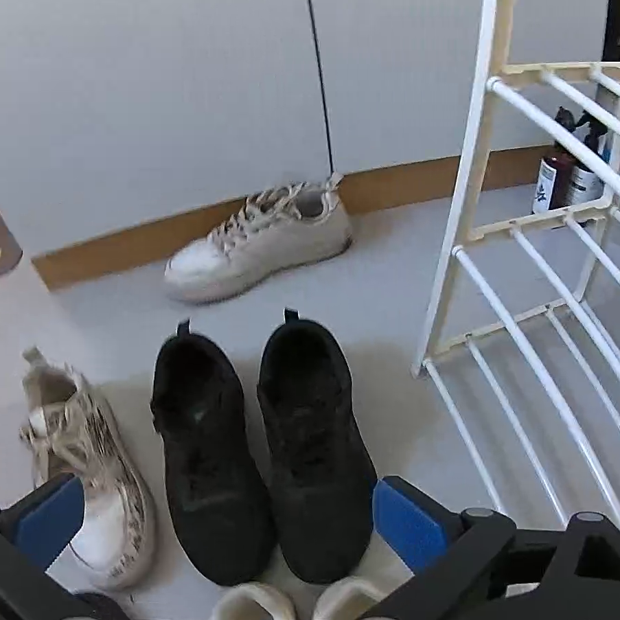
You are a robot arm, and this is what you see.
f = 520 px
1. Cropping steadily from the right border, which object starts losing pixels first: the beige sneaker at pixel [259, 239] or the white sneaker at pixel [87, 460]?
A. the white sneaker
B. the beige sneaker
B.
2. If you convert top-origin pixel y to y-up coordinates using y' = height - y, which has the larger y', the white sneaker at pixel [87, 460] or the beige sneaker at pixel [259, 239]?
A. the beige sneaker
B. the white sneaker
A.
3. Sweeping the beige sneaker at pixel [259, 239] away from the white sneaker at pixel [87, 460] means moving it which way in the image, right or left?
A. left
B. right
B.
